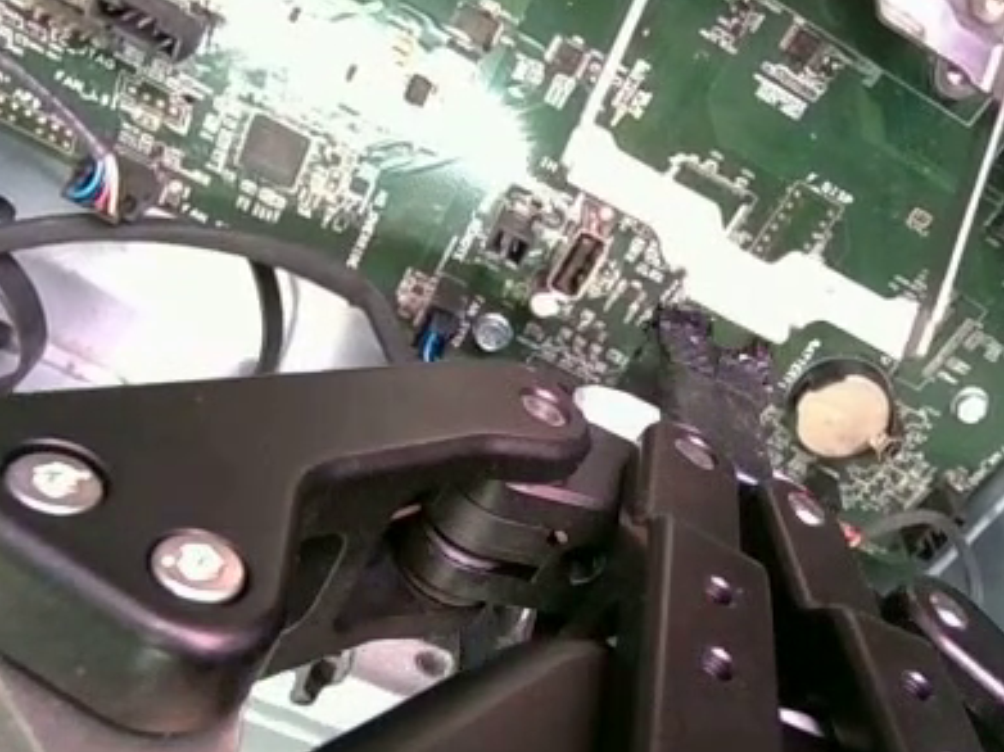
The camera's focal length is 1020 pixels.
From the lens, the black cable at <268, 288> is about 20.7 cm away.
